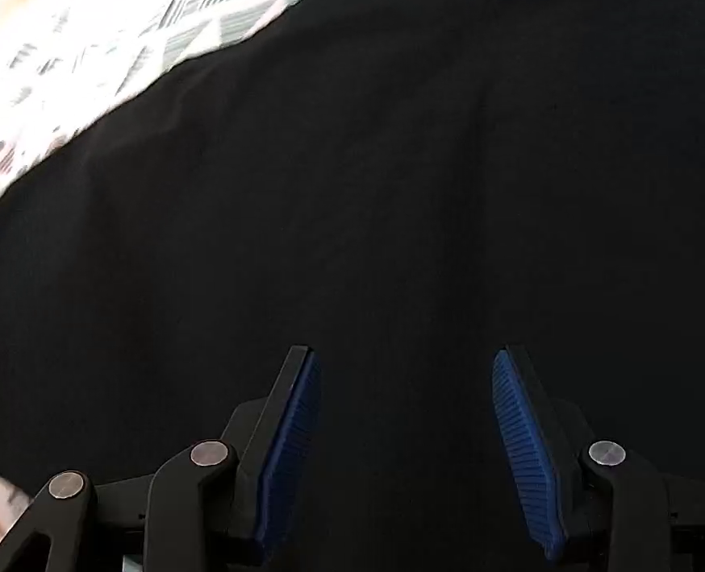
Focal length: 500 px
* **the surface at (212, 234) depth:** 25.6 cm
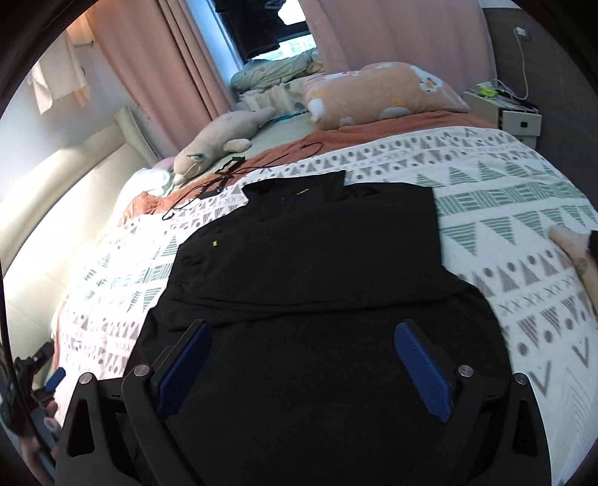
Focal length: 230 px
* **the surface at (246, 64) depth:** 127.5 cm
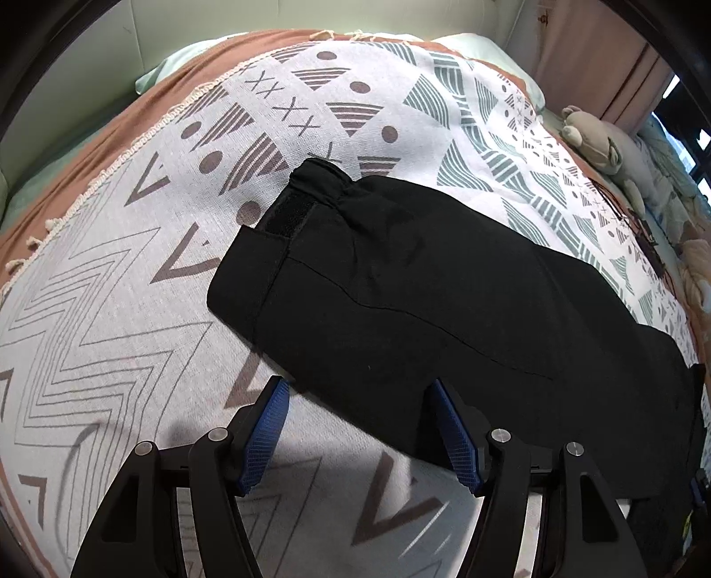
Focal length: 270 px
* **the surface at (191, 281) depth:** 12.1 cm
